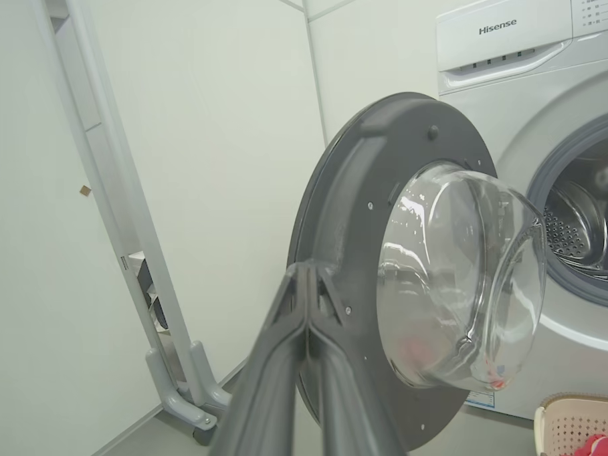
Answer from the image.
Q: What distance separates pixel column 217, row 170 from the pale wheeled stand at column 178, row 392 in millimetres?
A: The Euclidean distance from pixel column 217, row 170 to the pale wheeled stand at column 178, row 392 measures 613 millimeters.
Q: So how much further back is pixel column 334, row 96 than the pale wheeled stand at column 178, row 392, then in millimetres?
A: The distance from the camera to pixel column 334, row 96 exceeds that to the pale wheeled stand at column 178, row 392 by 382 millimeters.
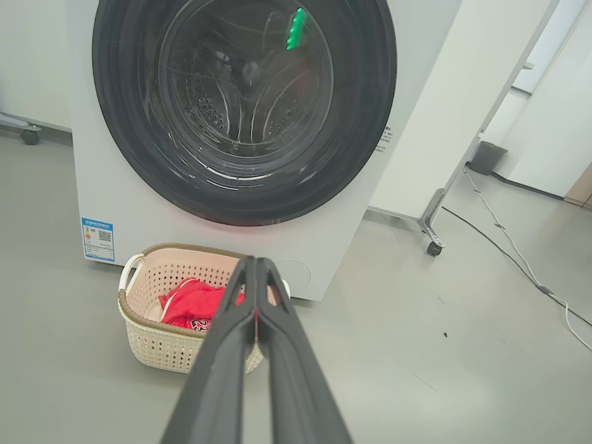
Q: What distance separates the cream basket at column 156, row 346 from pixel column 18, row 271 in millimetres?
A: The Euclidean distance from the cream basket at column 156, row 346 to pixel column 18, row 271 measures 358 millimeters.
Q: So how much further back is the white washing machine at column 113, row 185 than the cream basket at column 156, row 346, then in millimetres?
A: The distance from the camera to the white washing machine at column 113, row 185 exceeds that to the cream basket at column 156, row 346 by 104 millimeters.
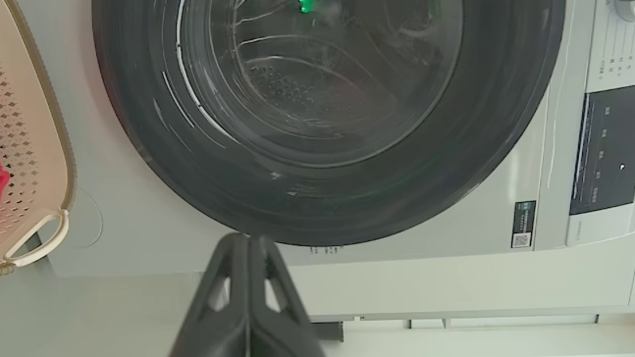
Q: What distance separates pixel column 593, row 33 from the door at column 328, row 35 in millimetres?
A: The Euclidean distance from pixel column 593, row 33 to the door at column 328, row 35 measures 263 millimeters.
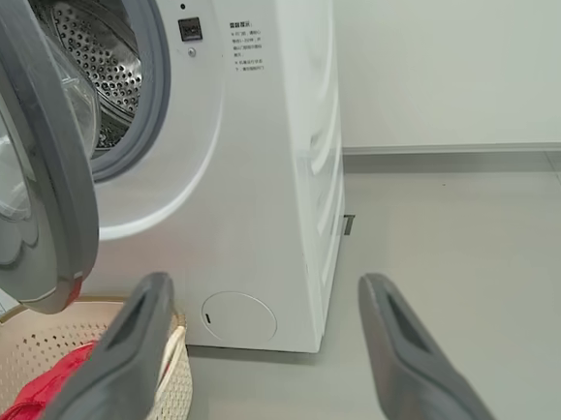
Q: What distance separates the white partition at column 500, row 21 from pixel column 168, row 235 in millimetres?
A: The Euclidean distance from the white partition at column 500, row 21 to pixel column 168, row 235 measures 758 millimeters.
